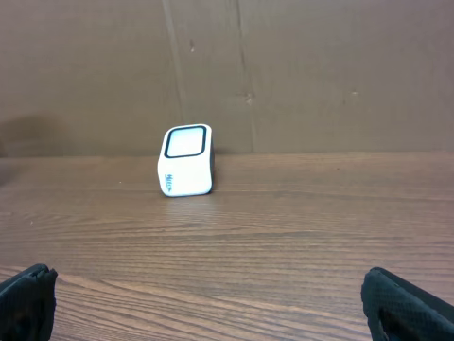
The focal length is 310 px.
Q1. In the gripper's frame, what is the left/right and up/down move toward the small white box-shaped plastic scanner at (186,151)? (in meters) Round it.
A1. left 0.05, down 0.12

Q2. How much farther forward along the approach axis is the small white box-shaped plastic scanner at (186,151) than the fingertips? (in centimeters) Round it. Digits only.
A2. 42

